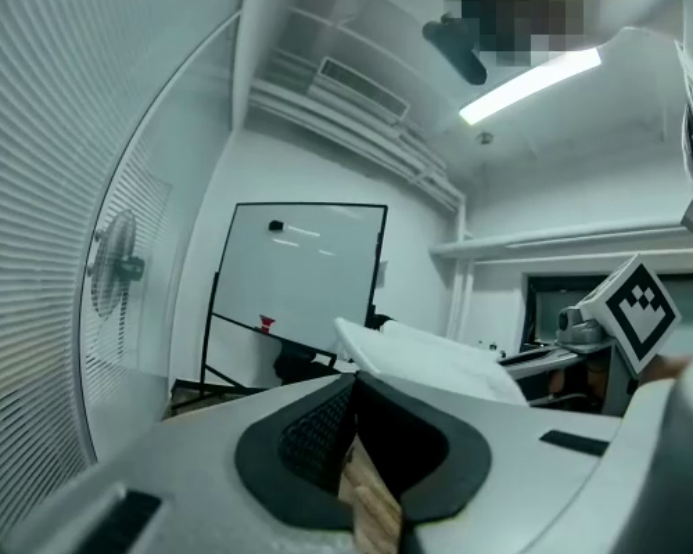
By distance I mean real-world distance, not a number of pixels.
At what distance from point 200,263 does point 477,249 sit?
288.9 cm

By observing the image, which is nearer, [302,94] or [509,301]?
[302,94]

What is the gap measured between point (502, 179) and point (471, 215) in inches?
26.07

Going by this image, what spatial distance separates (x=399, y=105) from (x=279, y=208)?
1.46 m

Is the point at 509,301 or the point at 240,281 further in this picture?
the point at 509,301

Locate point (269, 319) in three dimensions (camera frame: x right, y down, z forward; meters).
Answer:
(-0.472, 0.262, 1.232)

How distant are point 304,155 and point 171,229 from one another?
1586 millimetres

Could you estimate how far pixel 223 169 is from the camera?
1649 millimetres

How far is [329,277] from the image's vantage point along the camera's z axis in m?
1.16

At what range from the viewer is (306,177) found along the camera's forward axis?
2046 mm

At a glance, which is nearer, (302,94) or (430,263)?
(302,94)

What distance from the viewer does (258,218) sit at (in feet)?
4.56

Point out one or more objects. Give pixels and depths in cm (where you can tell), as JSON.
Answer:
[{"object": "fan", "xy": [121, 263]}, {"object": "whiteboard", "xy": [301, 277], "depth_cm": 121.2}]

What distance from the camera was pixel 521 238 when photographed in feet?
5.46

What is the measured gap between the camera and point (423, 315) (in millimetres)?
2779

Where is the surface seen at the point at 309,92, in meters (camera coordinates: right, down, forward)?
(-0.325, -1.610, 1.429)

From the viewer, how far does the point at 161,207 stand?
2.536 ft

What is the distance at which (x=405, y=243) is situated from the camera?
8.677ft
